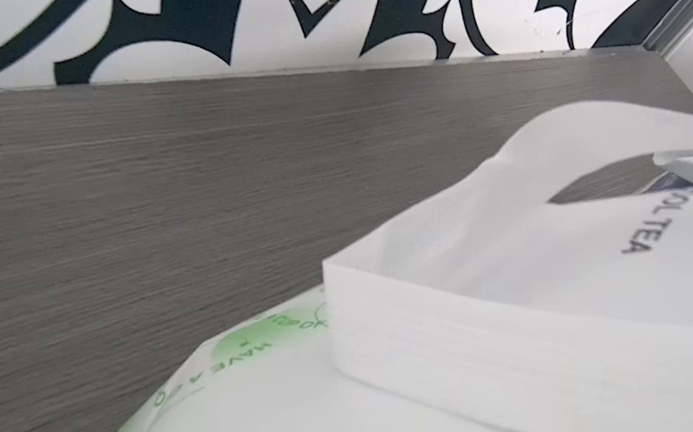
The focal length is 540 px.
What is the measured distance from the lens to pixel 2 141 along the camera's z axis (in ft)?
1.050

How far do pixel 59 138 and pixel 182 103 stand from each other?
0.266ft

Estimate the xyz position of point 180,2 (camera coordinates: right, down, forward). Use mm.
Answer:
(-104, -126, 373)

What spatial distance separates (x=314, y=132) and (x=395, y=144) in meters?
0.069

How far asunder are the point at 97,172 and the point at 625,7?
0.637m

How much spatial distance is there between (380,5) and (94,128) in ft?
0.802

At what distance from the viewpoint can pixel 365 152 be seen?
0.420m

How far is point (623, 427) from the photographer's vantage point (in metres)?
0.074

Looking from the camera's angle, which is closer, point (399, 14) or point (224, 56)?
point (224, 56)

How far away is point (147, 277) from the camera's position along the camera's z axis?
0.300 metres

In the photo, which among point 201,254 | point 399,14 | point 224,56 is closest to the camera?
point 201,254

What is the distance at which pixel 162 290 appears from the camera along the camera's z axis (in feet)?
0.979

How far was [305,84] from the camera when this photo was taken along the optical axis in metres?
0.438

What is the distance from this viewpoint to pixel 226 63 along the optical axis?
0.424m

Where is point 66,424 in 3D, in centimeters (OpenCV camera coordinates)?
(-12.5, 8.9, 24.3)

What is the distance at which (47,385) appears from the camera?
25.0 cm

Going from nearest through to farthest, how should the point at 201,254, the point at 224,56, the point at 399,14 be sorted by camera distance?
the point at 201,254 < the point at 224,56 < the point at 399,14

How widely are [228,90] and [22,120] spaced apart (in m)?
0.130

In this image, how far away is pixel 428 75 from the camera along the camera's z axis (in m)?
0.502

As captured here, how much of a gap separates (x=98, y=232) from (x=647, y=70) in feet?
2.257

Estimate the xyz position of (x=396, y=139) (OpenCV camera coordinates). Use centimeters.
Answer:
(4.3, -5.6, 44.3)
